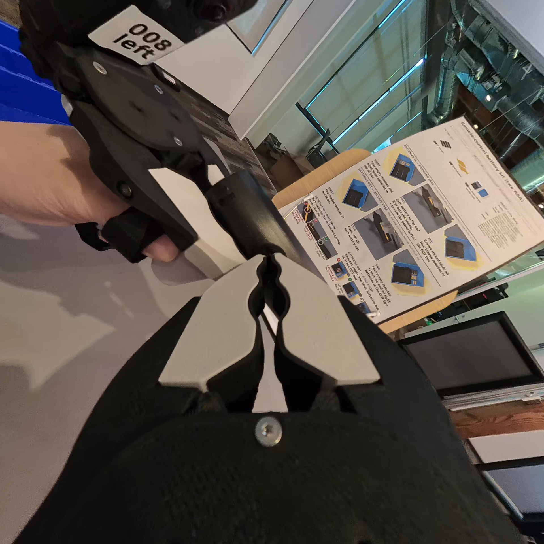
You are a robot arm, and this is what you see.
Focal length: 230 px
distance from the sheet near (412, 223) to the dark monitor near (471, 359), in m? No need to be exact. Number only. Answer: 0.63
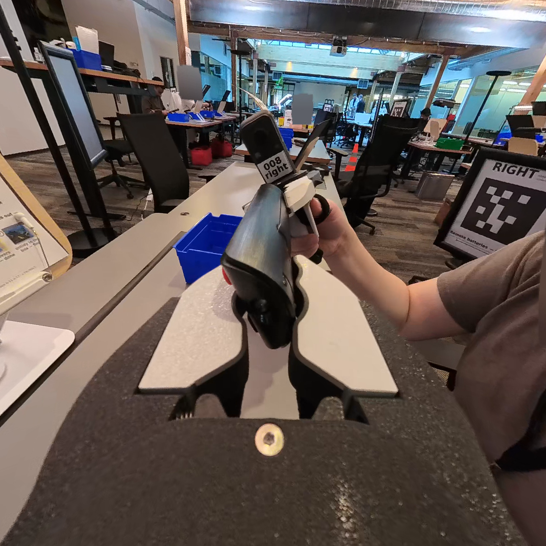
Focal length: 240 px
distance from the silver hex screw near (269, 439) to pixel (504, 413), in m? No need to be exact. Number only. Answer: 0.39
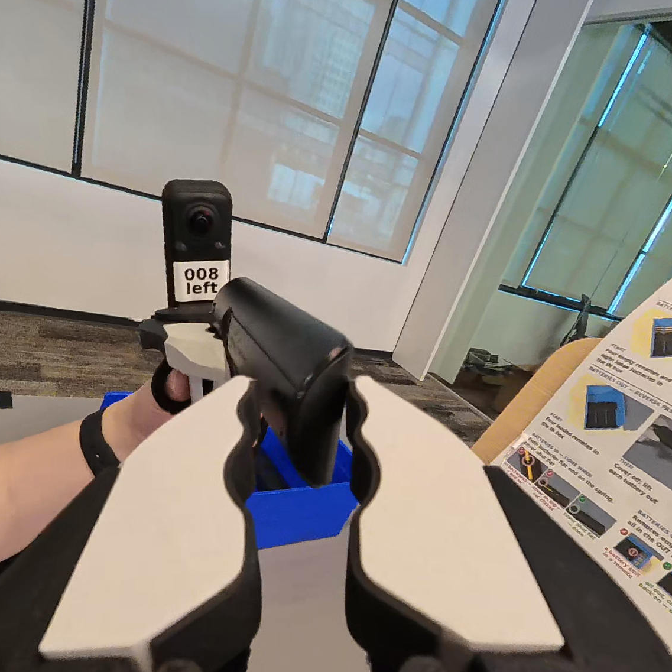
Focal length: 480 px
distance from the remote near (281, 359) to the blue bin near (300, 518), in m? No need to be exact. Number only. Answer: 0.45
